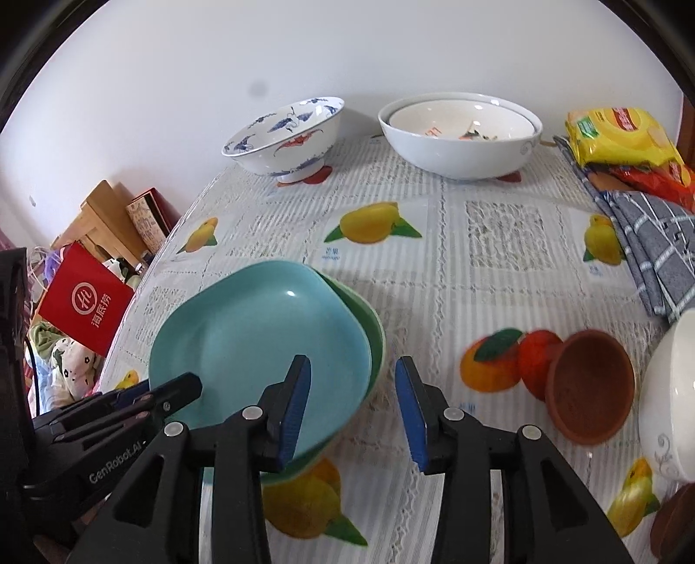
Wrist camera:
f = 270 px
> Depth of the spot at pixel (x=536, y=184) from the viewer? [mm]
240 millimeters
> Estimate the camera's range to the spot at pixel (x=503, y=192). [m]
0.236 meters
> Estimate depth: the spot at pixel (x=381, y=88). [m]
0.321 meters
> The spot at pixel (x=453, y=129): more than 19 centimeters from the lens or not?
Yes
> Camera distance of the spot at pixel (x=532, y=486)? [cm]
4.0 centimeters
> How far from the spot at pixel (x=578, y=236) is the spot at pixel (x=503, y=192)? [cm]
9.4 centimeters
